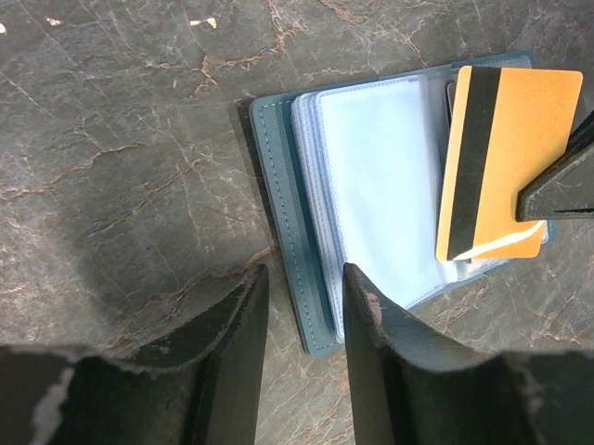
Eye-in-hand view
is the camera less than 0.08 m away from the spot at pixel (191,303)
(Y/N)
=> N.
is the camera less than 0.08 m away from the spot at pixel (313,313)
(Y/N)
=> N.
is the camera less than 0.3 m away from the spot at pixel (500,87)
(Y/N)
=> Y.
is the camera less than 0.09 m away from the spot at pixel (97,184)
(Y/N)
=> N.
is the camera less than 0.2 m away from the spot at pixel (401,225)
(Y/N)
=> Y.
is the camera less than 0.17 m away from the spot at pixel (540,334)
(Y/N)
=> N.
